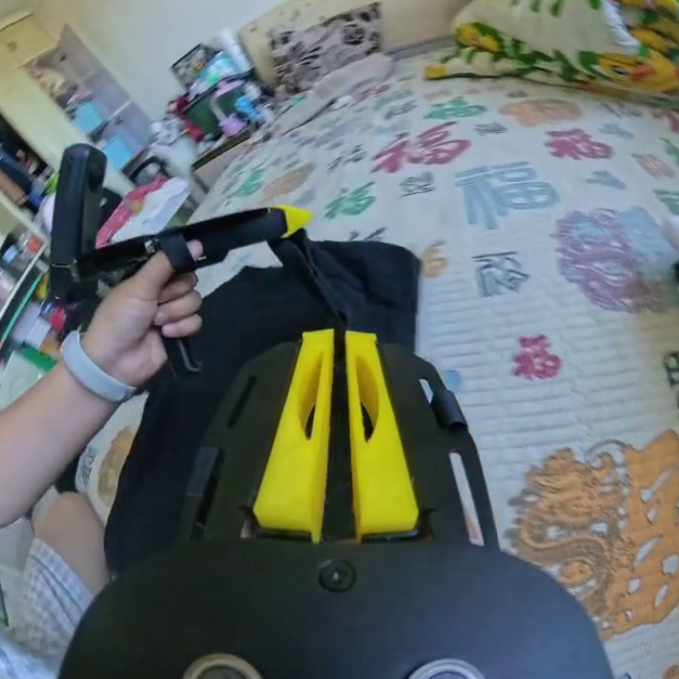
From the lens, the surface at column 175, row 112 is about 53.0 inches away.
The distance from the camera to the surface at column 278, row 191 minus the distance to the surface at column 427, row 574 comes out to 24.8 inches.
Looking through the camera, the surface at column 342, row 159 is about 23.8 inches away.
The camera sees the surface at column 174, row 104 at a depth of 52.2 inches.
